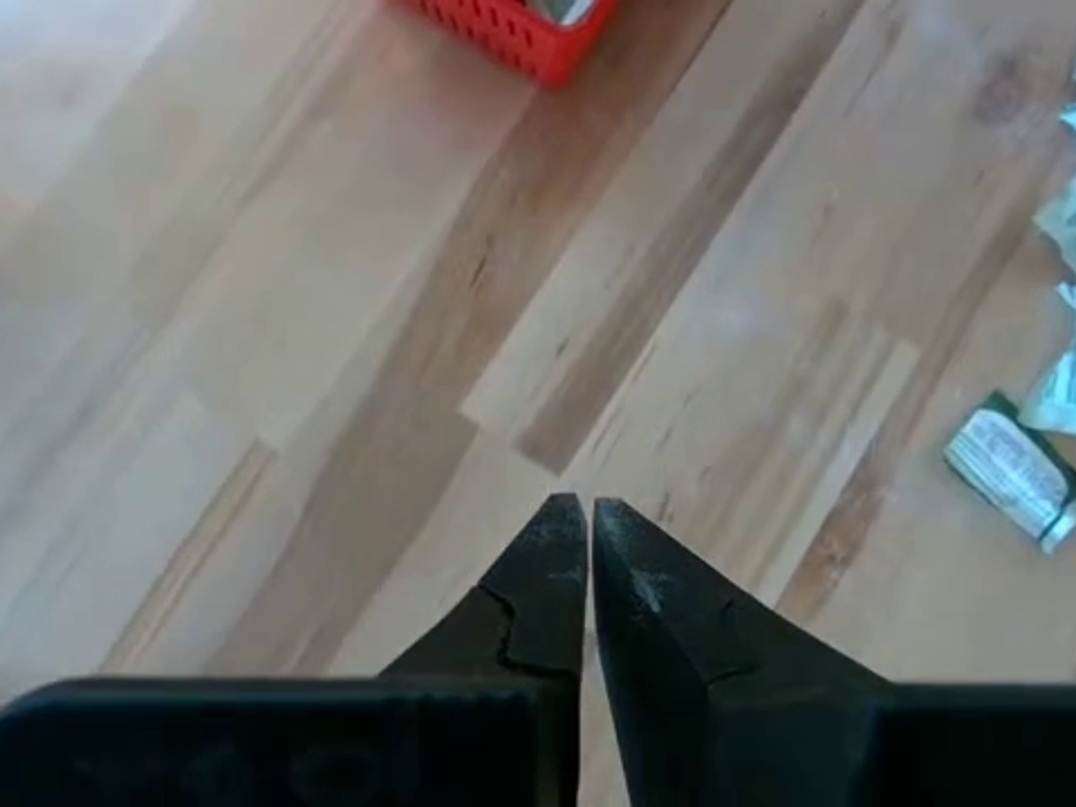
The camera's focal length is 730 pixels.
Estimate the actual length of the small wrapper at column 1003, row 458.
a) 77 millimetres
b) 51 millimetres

b

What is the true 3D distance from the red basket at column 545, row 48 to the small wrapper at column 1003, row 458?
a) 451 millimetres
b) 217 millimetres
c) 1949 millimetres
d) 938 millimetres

b

